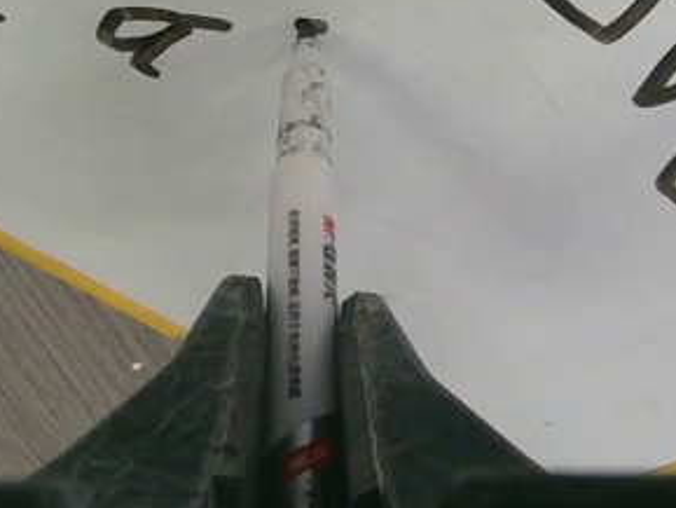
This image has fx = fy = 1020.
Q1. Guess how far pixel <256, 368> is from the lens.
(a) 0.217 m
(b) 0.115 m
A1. (b)

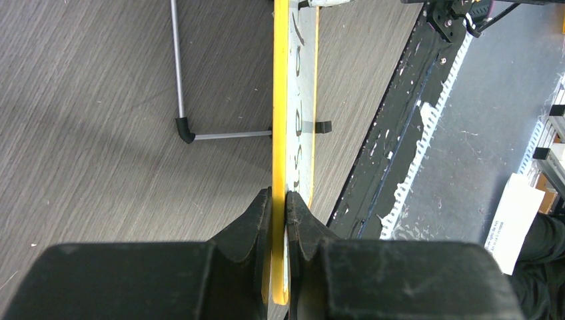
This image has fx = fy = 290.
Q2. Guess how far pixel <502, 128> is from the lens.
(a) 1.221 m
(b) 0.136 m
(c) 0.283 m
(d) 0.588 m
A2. (d)

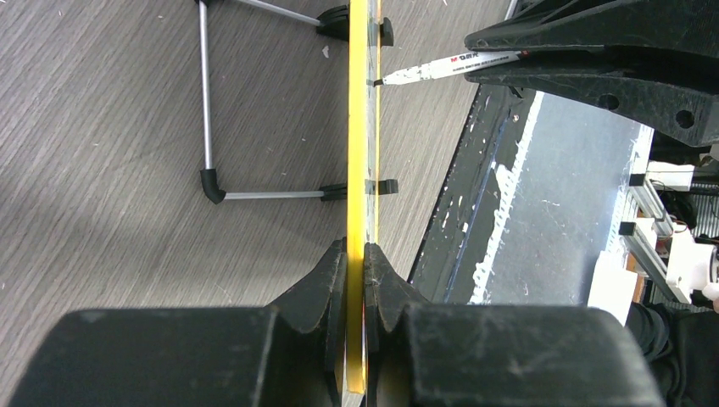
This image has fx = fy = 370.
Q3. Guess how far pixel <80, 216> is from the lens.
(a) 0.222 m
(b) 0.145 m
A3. (a)

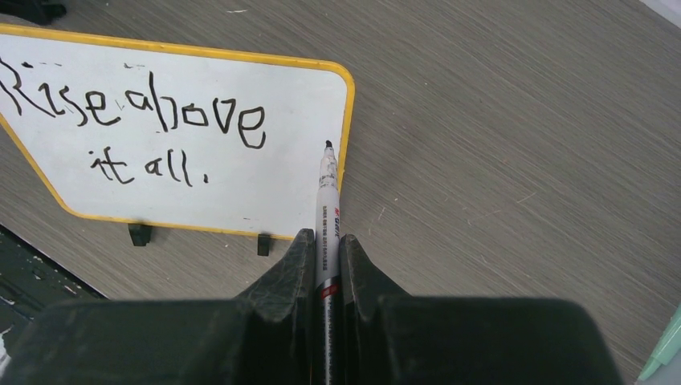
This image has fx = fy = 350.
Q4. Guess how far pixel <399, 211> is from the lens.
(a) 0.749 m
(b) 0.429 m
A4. (b)

